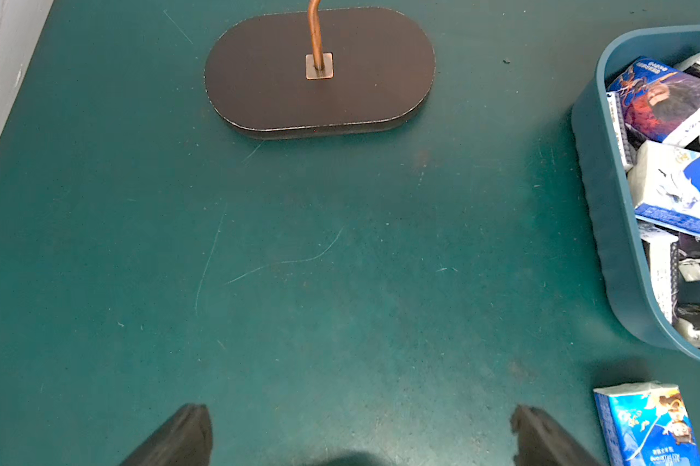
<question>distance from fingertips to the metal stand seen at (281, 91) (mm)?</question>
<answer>301 mm.</answer>
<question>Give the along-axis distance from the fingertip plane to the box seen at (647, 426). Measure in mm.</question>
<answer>103 mm.</answer>
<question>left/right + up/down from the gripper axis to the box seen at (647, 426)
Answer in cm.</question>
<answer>19.8 cm right; 14.3 cm down.</answer>
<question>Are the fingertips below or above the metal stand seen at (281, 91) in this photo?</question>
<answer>Below.</answer>
